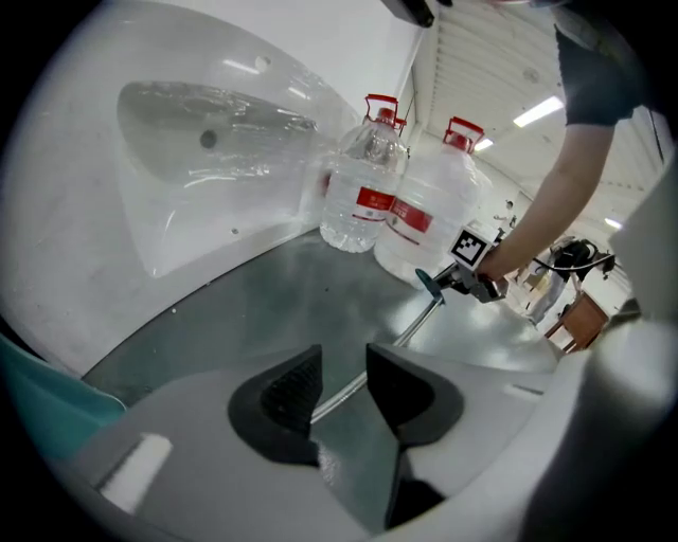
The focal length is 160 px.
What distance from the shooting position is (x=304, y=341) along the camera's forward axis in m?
0.301

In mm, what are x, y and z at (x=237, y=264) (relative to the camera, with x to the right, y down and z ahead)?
(-281, -15, 388)

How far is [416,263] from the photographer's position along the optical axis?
0.490 m

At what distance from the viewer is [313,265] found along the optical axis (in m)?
0.488

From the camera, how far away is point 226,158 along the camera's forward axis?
222 mm

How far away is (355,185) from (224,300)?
0.464 meters

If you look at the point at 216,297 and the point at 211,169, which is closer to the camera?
the point at 211,169

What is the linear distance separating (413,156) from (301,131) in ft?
1.119

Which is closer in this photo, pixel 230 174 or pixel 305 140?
pixel 230 174

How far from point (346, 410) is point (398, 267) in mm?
436

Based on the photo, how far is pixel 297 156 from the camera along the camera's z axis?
37.3 cm

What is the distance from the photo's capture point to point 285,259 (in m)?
0.473

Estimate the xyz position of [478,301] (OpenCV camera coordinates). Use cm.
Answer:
(61.4, 14.2, 58.8)

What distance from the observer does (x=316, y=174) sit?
1.595ft

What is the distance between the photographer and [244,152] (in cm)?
24.7

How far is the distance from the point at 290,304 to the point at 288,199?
0.309 m

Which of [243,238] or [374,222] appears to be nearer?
[243,238]
